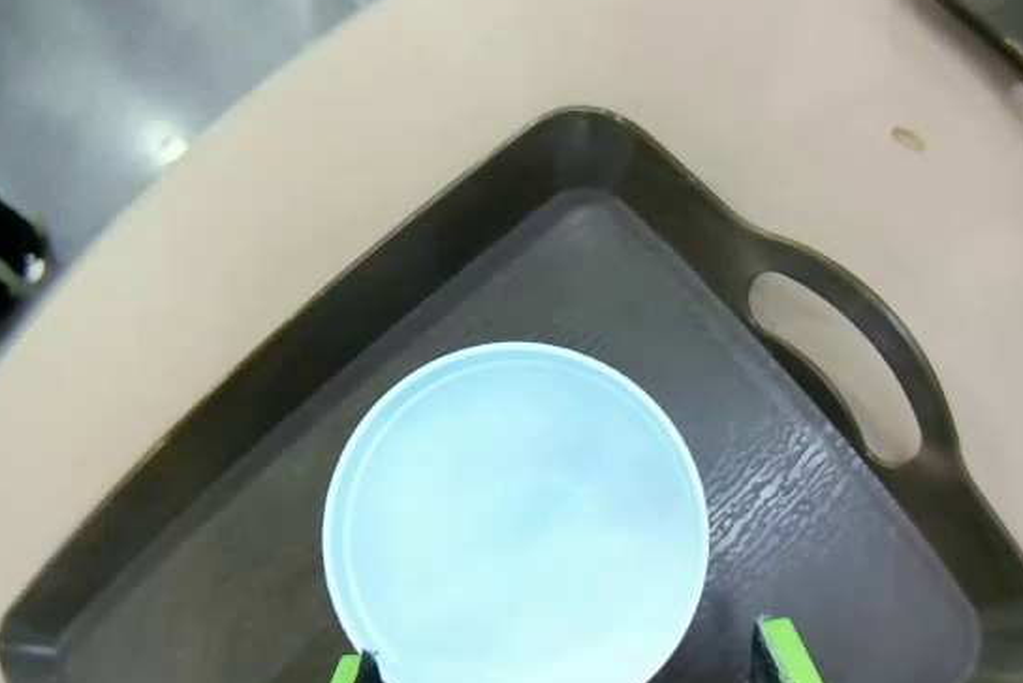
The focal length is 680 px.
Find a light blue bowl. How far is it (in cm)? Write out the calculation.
Pixel: (516, 514)
Edges: (379, 401), (653, 675)
Apparent size = √((653 − 379)² + (675 − 401)²) = 387 px
True size ≈ 11.5 cm
Distance = focal length × true size / apparent size = 680 × 11.5 / 387 = 20.2 cm
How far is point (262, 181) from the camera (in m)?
0.310
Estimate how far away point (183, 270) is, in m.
0.309
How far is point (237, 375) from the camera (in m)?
0.261
